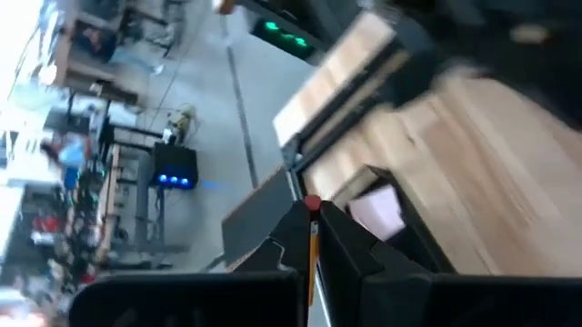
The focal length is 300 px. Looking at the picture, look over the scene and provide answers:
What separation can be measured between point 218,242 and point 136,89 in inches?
128.31

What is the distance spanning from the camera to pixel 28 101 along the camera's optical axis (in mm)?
3775

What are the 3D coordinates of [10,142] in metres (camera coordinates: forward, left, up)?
(3.493, 3.387, 0.280)

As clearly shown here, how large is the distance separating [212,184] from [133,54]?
295.9 centimetres

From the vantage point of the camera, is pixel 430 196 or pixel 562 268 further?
pixel 430 196

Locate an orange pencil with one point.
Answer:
[313,245]

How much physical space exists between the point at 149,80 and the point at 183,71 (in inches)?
44.49

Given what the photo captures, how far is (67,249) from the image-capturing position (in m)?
3.314

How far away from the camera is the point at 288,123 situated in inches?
26.49

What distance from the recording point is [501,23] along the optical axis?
347mm

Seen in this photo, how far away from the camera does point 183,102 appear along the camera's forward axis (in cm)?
397.8

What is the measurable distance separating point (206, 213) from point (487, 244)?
289.4cm

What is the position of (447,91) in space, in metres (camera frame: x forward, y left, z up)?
(0.397, -0.211, 0.101)

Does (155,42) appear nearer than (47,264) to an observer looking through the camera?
No

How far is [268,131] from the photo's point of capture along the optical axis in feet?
7.403

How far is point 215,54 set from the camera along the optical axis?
343.4 centimetres

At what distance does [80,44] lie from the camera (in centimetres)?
418.0
